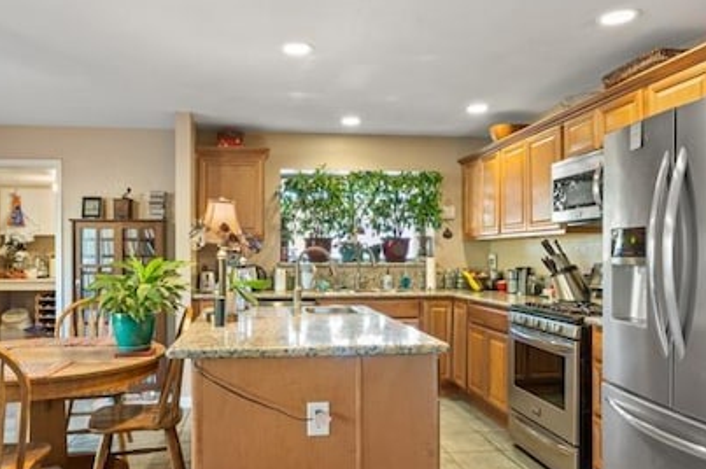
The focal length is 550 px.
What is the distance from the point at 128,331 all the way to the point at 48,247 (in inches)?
220

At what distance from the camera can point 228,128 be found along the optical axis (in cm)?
497

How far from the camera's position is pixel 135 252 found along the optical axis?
472 cm

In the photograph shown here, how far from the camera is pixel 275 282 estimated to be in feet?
16.3

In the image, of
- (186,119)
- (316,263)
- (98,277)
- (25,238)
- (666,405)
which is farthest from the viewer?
(25,238)

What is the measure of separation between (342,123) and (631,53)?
228 centimetres

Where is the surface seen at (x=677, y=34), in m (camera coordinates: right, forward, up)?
(1.66, 3.04, 1.03)

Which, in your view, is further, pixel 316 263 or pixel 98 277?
pixel 316 263

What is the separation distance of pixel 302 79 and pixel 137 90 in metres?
1.19

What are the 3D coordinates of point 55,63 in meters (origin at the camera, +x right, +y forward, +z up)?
(-1.81, 3.28, 1.03)

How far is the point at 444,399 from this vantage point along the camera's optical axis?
4.79m

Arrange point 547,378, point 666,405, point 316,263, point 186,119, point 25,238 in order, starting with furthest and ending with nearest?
point 25,238 > point 316,263 > point 186,119 > point 547,378 > point 666,405

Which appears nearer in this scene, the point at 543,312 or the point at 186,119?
the point at 543,312

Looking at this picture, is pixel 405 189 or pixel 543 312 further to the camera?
pixel 405 189

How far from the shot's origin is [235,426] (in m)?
1.90

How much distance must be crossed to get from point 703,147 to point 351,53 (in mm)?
1932

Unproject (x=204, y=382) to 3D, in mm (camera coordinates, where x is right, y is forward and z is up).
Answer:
(-534, 1889, -529)

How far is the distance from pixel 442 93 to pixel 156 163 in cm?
266

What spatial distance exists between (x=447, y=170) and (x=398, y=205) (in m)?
0.63

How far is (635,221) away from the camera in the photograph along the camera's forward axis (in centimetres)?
217

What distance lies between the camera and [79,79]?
141 inches

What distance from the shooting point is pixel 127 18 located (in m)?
2.68

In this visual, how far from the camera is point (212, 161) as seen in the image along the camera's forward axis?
194 inches
